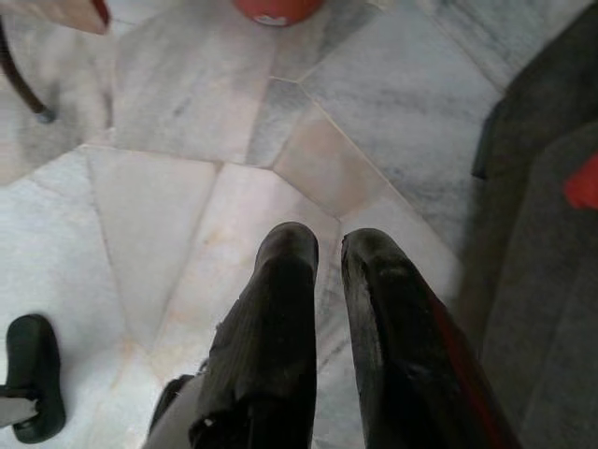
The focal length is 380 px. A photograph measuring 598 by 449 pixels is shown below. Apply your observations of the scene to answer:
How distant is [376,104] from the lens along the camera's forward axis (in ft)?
2.257

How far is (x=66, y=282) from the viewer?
0.615 meters

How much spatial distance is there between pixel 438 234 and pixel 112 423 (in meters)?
0.630

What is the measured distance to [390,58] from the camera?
0.699 m

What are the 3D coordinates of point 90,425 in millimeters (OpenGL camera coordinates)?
(-332, -323, -599)

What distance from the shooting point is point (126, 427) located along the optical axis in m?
0.602

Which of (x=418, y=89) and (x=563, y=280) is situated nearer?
(x=563, y=280)

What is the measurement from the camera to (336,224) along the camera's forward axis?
661 millimetres

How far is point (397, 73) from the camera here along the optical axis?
698 millimetres

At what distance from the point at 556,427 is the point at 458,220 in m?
0.407

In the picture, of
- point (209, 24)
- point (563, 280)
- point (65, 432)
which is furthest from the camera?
point (209, 24)

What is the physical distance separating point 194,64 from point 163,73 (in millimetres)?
58

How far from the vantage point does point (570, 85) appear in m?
0.454

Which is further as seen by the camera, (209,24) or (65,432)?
(209,24)

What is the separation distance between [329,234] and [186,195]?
256 mm

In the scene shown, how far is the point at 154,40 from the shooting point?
2.198 ft

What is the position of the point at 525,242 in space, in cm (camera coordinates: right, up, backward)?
(24.6, -2.2, -40.5)

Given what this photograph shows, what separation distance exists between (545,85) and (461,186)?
0.721 ft

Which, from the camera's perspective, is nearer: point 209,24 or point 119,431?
point 119,431

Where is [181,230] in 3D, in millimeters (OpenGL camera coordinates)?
(-198, -14, -639)

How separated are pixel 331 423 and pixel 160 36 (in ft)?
2.432

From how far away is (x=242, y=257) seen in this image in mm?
642

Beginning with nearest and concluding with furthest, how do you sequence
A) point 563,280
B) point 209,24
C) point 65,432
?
point 563,280 < point 65,432 < point 209,24
